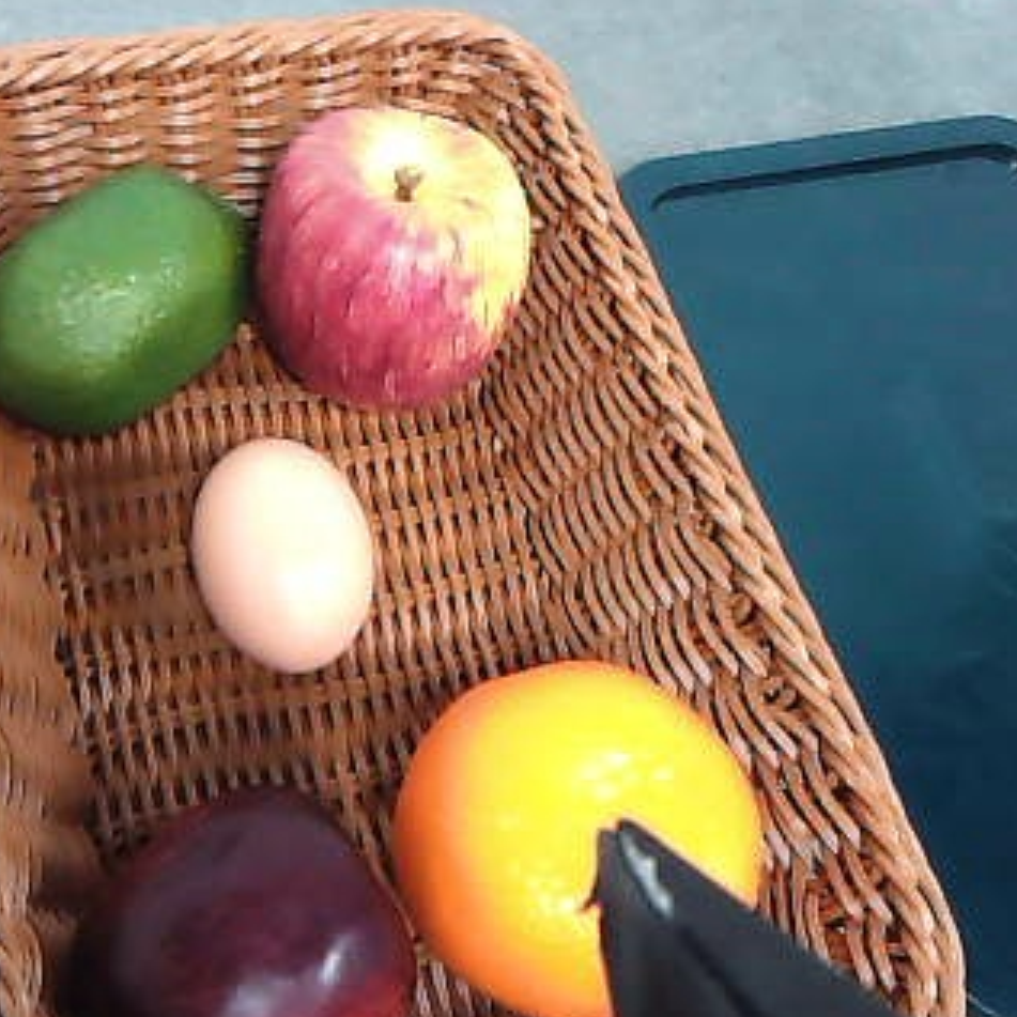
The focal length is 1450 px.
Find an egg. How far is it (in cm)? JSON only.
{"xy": [287, 553], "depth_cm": 34.1}
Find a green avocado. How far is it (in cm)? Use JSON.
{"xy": [110, 296], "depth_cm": 35.2}
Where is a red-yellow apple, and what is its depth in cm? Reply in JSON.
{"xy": [396, 255], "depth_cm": 34.9}
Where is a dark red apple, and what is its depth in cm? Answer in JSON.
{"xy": [239, 957], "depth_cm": 27.5}
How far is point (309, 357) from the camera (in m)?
0.375
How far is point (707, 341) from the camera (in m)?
0.443
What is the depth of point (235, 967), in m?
0.275
